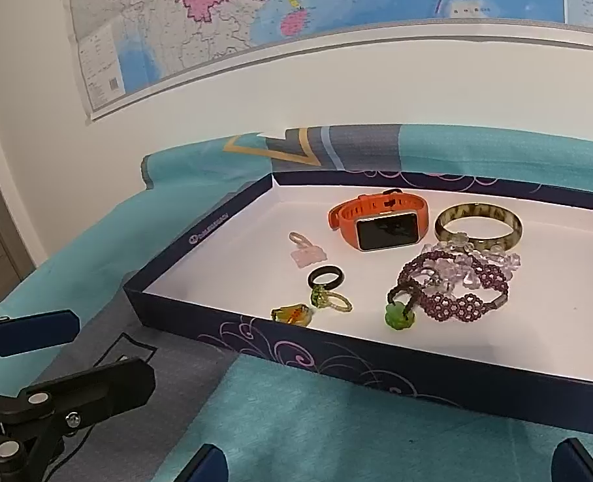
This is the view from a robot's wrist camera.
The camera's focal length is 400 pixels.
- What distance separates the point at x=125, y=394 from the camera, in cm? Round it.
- 13 cm
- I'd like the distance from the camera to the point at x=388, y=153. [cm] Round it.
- 40 cm
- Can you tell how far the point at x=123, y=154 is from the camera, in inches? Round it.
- 28 in
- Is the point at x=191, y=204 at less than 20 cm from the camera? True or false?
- false
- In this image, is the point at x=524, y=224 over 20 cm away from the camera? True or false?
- true
